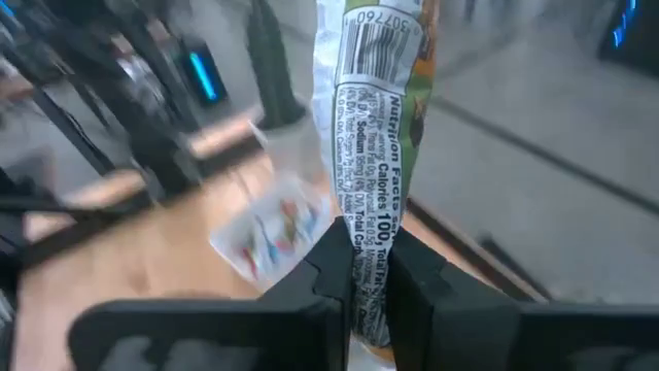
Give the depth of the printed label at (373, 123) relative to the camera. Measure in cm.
8.2 cm
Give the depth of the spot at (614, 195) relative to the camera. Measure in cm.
160.9 cm
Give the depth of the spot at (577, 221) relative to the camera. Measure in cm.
154.1 cm
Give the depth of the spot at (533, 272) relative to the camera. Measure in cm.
139.8 cm
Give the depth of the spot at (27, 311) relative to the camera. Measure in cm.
61.5 cm
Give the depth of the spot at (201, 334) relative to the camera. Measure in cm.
3.3 cm
